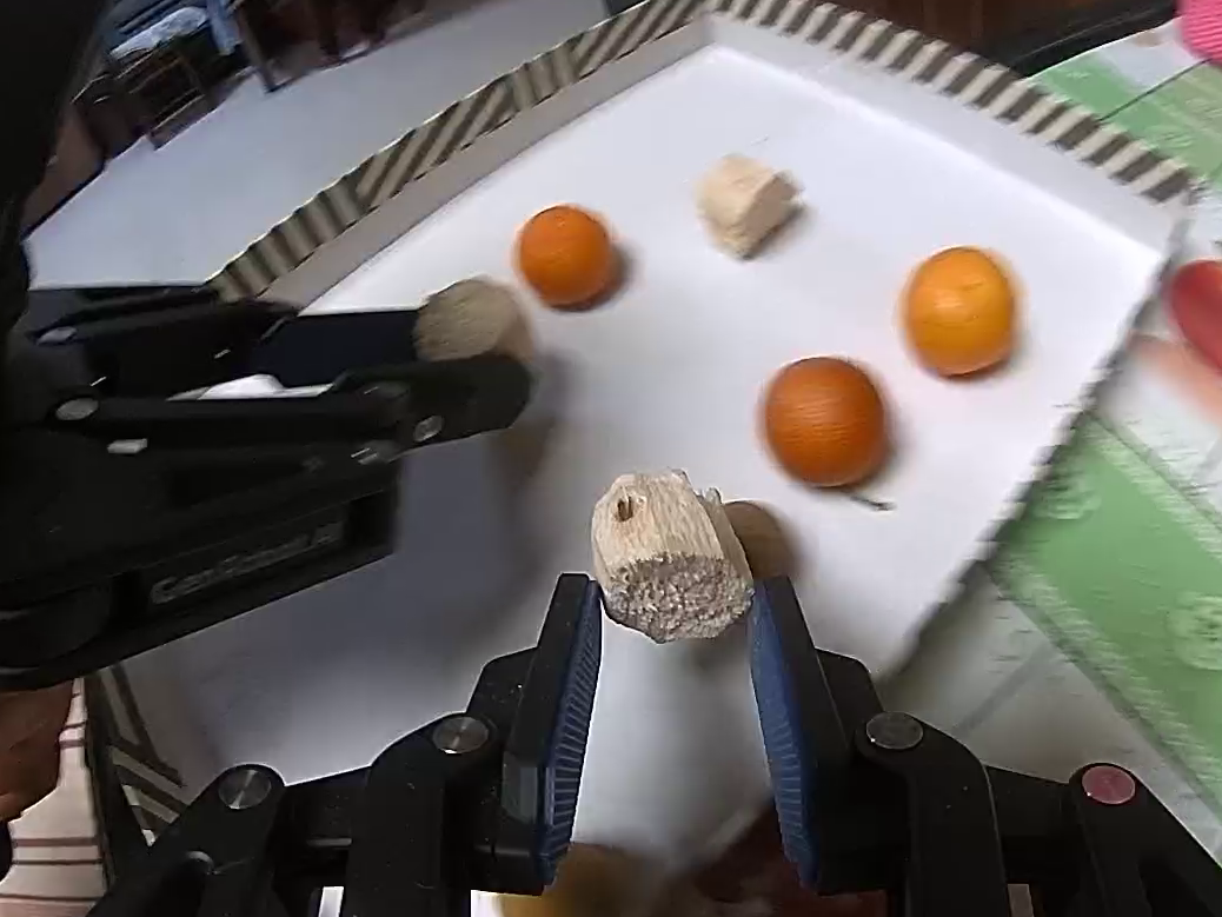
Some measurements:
First claim: the small orange seen at (x=960, y=298) is closer to the camera than the beige chunk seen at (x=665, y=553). Second claim: the beige chunk is closer to the camera than the small orange seen at (x=960, y=298). Which should be rejected, the first claim or the second claim?

the first claim

Moving a pointer leftward across the image, is the beige chunk reached after the small orange seen at (x=960, y=298)?

yes

If the camera had to face away from the tray seen at (x=915, y=150), which way would it rotate, right or left?

left

Which is nearer the left edge of the frame, the beige chunk or the small orange seen at (x=960, y=298)?

the beige chunk

Turn the image a quarter turn counterclockwise. Which of the beige chunk or the small orange seen at (x=960, y=298) would then be further right?

the beige chunk

